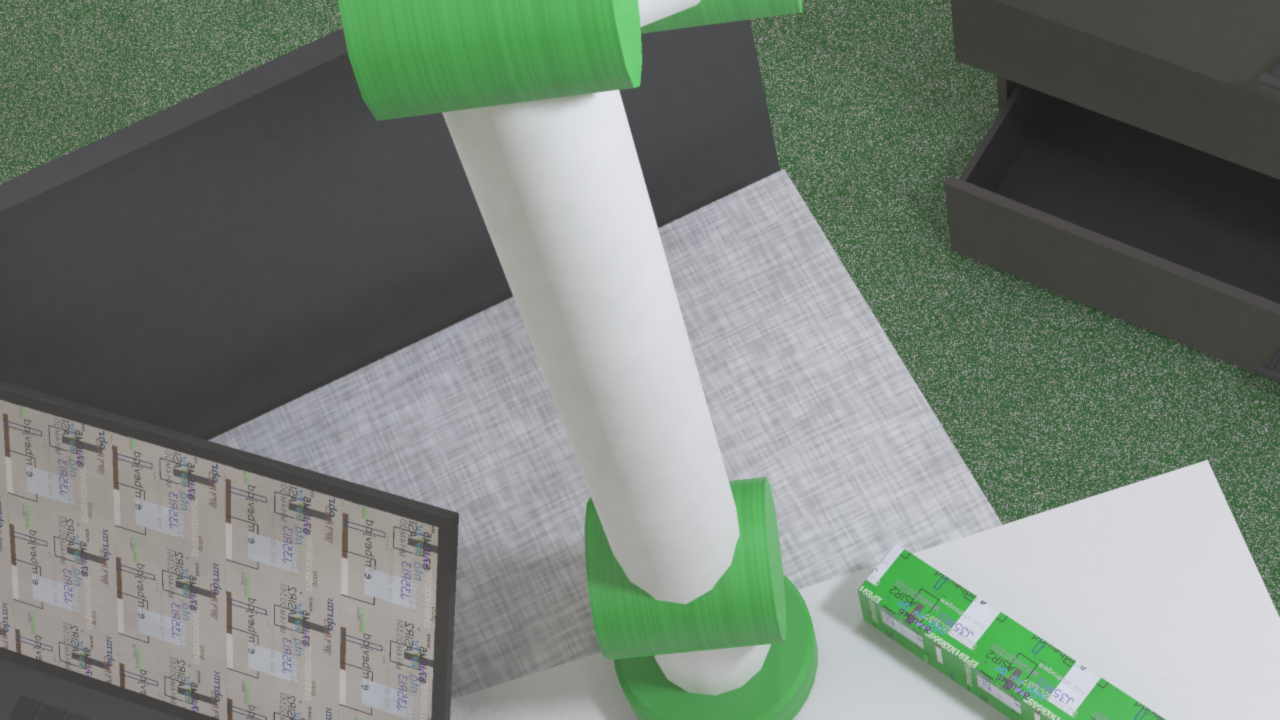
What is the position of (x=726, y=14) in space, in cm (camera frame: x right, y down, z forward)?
(4.1, -16.3, 111.7)

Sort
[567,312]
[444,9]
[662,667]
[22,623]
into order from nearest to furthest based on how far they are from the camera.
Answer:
[444,9] → [567,312] → [662,667] → [22,623]

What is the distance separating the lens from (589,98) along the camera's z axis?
97.2cm

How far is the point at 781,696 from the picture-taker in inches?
56.97

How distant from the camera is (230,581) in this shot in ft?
4.811

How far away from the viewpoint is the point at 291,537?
1.432 meters

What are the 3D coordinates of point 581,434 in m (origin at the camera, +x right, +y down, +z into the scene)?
(-0.029, 0.037, 1.193)

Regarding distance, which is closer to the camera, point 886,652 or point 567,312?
point 567,312

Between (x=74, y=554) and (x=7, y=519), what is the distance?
5.2 cm

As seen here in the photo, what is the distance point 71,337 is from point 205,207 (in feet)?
0.446

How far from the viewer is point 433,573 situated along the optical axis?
1.400 meters

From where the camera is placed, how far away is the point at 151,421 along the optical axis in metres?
1.684

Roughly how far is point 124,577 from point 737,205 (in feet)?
1.635

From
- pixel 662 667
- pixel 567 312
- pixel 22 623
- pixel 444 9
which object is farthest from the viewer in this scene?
pixel 22 623

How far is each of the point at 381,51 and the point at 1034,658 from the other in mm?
679

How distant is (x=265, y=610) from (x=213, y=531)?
0.193ft

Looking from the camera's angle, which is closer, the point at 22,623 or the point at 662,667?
the point at 662,667

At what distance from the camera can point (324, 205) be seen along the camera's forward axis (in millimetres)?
1579

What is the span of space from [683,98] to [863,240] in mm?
1065

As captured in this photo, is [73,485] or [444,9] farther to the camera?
[73,485]

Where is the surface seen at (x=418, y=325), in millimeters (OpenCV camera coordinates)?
(-161, -25, 1729)

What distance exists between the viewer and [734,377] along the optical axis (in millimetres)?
1607

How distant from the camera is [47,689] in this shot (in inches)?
61.38
